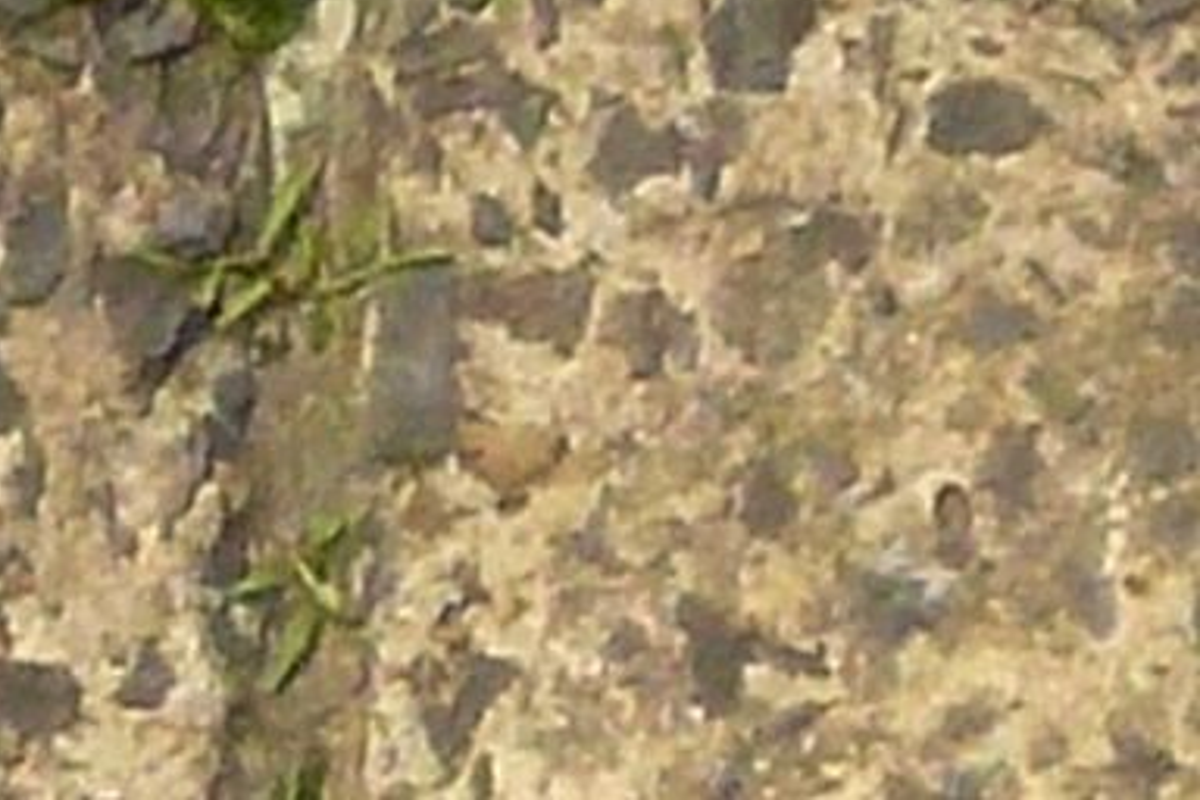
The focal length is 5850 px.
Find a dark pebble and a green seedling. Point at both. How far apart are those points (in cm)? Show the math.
Dark pebble: at (414, 370), depth ≈ 60.3 cm
Green seedling: at (292, 264), depth ≈ 60.5 cm
Offset in the image plane ≈ 1.7 cm
Depth offset = 60.5 - 60.3 = 0.2 cm
Total distance = sqrt(offset in the image plane^2 + depth offset^2) = sqrt(1.7^2 + 0.2^2) = 1.7 cm
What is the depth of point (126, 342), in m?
0.604
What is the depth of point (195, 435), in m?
0.605
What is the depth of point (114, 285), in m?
0.604
